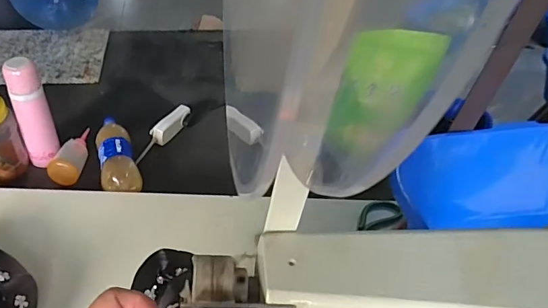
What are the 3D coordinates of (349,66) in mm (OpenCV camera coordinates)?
(147, -179, 974)

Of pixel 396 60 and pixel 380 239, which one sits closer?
pixel 380 239

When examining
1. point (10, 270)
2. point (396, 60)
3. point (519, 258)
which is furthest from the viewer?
point (396, 60)

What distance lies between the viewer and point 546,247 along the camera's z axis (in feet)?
0.929

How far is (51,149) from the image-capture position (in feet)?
2.976

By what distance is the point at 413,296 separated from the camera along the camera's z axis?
0.239m

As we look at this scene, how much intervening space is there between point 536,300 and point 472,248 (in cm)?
4.0

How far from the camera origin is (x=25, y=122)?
827mm

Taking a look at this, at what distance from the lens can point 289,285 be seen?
0.238m

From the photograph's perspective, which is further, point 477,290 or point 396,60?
point 396,60

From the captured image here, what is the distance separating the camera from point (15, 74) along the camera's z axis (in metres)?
0.772

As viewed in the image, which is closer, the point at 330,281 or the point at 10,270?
the point at 330,281

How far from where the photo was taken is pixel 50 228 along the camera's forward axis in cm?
66.8

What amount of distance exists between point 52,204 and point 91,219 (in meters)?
0.083

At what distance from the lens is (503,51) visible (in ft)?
2.201

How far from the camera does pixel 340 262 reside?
249mm

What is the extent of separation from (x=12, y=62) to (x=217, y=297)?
75.7 centimetres

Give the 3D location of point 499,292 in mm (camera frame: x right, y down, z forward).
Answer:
(118, 76, 251)

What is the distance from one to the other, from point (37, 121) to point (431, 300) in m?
0.858

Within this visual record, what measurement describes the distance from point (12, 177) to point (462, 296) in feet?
2.803

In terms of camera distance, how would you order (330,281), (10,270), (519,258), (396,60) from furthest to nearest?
(396,60) > (10,270) > (519,258) > (330,281)

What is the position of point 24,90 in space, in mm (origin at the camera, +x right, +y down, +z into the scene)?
(-489, -125, 793)
